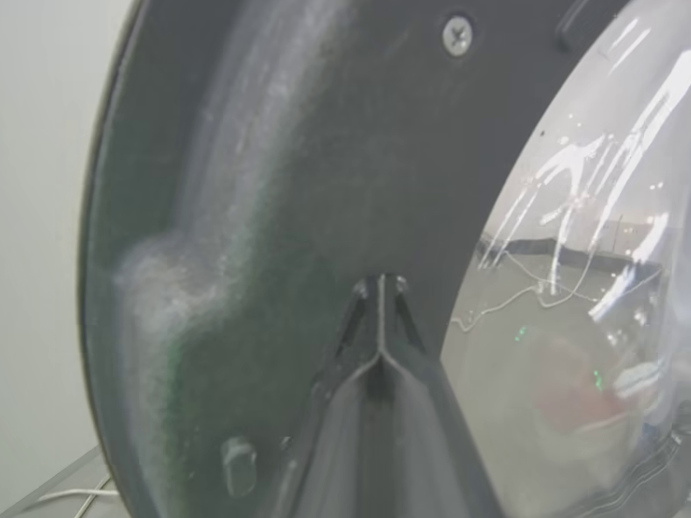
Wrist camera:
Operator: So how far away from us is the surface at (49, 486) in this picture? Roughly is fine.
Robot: 77cm
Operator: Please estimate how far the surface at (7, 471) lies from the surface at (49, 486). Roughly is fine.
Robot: 10cm
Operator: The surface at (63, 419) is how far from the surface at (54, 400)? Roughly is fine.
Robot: 4cm
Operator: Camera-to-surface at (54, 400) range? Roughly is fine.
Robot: 72cm
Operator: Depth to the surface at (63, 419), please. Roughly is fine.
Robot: 74cm
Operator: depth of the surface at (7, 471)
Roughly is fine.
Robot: 70cm
